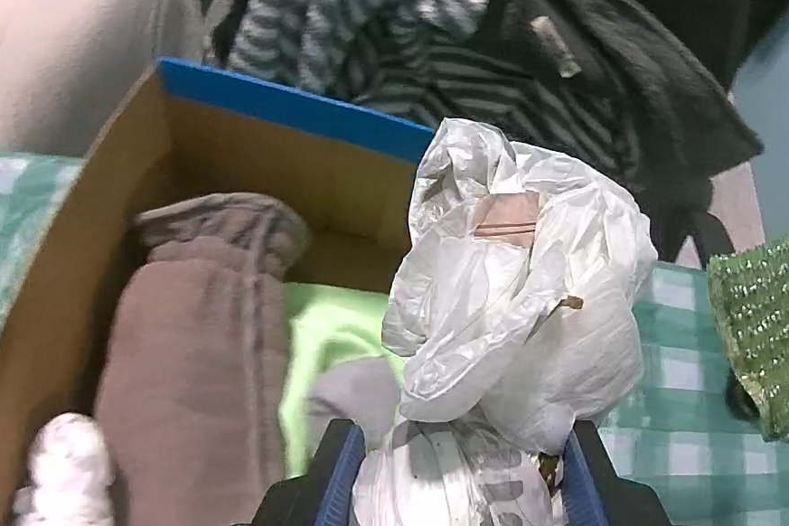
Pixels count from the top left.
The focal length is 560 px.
The white plastic bag located at 513,335 measures 0.052m across.
From the lens, the white plastic bag located at 513,335 is about 0.103m away.
Between the lime green cloth located at 333,323 and the brown cloth located at 192,380, the one that comes first in depth is the brown cloth.
